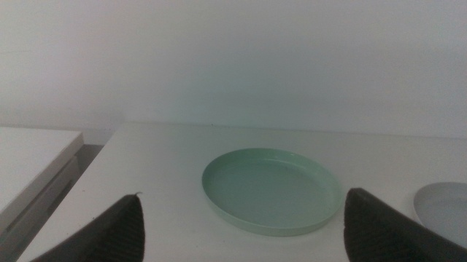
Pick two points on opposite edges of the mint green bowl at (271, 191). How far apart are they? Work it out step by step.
Real span ~ 18.9 cm
Opposite edges: (205, 192), (342, 192)
Apparent span = 342 - 205 = 137 px
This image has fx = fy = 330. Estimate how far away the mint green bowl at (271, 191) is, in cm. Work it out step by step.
Distance = focal length * real span / apparent span = 330 * 18.9 / 137 = 45.5 cm
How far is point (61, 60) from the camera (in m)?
0.61
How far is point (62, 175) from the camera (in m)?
0.54
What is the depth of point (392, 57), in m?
0.60
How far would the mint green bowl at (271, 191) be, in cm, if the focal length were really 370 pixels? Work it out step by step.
Distance = focal length * real span / apparent span = 370 * 18.9 / 137 = 51.0 cm
